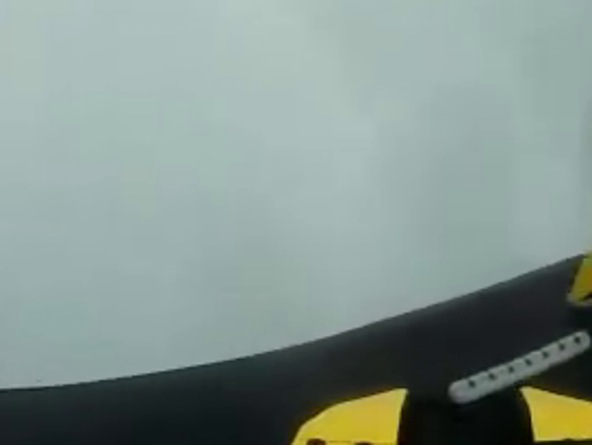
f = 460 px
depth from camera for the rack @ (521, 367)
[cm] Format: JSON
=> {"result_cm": 29.0}
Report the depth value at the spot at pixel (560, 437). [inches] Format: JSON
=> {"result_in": 2.8}
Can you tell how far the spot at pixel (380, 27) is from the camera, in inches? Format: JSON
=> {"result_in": 25.3}
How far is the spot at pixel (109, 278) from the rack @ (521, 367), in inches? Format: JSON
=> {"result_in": 19.2}
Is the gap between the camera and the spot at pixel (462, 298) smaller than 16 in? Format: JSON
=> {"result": false}
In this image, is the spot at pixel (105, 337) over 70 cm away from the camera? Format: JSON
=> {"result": false}
